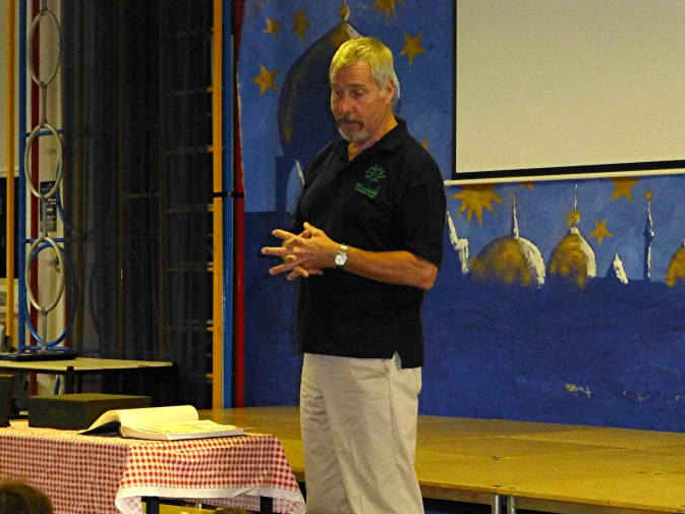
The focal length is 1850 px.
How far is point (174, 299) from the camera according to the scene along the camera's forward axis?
35.0 ft

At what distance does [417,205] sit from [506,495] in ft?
4.86

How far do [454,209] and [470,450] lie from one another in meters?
2.27

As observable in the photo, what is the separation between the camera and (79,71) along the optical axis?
1132cm

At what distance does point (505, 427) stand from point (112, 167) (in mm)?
3588

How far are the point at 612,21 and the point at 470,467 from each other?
2833 mm

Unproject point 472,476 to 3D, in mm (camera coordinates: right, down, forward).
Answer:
(431, 728, 6118)

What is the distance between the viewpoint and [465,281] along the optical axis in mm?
9290

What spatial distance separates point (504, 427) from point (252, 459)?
3934 millimetres

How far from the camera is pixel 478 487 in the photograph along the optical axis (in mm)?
5729

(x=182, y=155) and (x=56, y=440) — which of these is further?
(x=182, y=155)

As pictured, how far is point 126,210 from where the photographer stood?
434 inches

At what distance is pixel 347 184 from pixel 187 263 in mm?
6110

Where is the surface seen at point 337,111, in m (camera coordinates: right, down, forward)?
(-0.01, -0.36, 4.53)

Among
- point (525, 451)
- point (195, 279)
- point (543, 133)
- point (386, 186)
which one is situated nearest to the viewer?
point (386, 186)

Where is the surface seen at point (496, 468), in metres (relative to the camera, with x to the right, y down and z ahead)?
(0.53, 0.74, 6.42)

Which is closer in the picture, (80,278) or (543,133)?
(543,133)

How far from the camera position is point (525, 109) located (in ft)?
29.3

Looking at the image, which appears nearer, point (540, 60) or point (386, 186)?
point (386, 186)

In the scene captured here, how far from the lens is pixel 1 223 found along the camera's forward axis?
12851 mm

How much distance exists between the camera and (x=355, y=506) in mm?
4341

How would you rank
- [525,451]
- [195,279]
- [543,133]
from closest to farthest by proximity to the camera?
[525,451]
[543,133]
[195,279]

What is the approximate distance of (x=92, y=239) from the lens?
11229 mm
